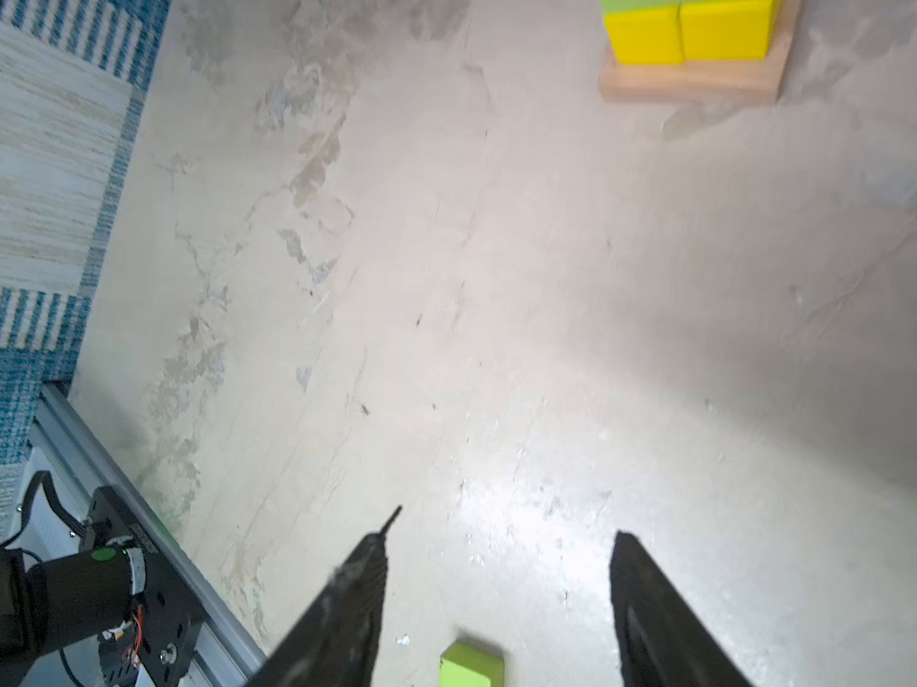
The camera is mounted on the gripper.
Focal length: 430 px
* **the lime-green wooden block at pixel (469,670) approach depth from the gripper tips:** 5.0 cm.
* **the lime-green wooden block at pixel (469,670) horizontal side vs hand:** Left.
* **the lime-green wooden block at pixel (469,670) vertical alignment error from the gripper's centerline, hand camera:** 14.4 cm down.
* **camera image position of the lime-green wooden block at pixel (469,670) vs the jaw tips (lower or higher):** Lower.
